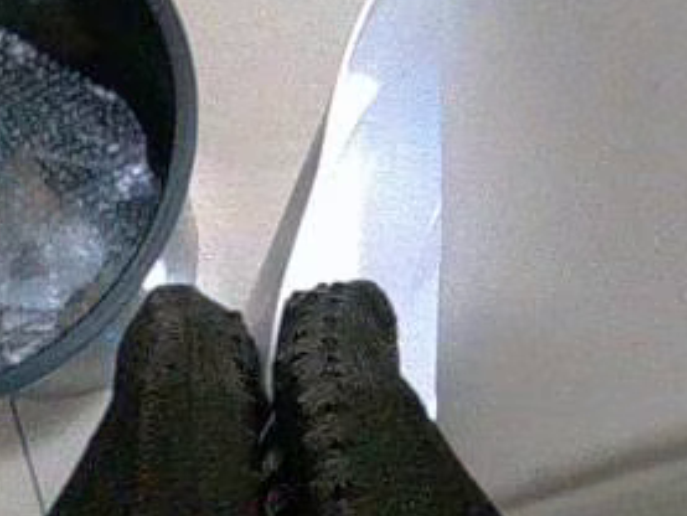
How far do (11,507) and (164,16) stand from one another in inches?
14.10

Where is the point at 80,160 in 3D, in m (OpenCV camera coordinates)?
(-0.147, -0.054, 0.541)

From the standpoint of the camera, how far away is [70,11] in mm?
497

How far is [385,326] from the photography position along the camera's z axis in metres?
0.094

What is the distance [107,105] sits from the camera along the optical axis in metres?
0.533

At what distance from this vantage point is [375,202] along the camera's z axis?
0.123 meters

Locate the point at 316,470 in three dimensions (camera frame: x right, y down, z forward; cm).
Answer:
(-0.2, 1.5, 7.0)

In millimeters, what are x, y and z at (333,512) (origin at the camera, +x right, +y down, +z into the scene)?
(-1, 17, 66)

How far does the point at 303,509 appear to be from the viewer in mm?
69

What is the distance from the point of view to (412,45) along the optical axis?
0.420 feet

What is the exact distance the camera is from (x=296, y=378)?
0.082 meters

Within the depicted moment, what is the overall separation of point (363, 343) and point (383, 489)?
2.1 centimetres

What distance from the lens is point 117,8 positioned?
1.516 ft

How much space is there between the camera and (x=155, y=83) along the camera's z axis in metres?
0.467
